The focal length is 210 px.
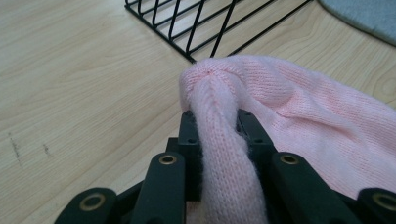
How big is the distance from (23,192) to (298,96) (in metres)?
0.226

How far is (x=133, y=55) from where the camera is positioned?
23.4 centimetres

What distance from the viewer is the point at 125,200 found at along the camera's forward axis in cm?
6.6

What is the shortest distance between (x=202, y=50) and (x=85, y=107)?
13.4cm

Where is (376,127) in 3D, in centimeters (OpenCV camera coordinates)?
(13.7, 1.2, 16.2)

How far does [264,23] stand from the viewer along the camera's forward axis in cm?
25.8

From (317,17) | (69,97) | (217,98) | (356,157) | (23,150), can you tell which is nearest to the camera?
(217,98)

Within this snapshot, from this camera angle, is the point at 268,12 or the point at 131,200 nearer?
the point at 131,200

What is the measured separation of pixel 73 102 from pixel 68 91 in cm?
1.6

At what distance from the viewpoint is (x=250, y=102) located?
0.449 ft

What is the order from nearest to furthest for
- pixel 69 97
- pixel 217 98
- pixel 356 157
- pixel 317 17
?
1. pixel 217 98
2. pixel 356 157
3. pixel 69 97
4. pixel 317 17

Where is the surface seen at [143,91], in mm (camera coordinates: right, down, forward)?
(-54, -20, 208)

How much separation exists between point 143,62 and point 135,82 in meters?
0.027

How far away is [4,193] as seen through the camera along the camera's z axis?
160 mm

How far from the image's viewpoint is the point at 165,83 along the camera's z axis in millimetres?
212

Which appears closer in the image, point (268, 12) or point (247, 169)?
point (247, 169)

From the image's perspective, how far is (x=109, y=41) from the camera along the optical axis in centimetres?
24.7

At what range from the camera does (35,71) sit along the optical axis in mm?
225

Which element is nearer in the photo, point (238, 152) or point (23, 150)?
point (238, 152)

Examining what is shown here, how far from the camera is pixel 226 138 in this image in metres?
0.079

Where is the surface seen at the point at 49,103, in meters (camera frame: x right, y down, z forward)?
(-0.145, -0.009, 0.203)

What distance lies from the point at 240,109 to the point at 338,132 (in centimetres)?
10.5
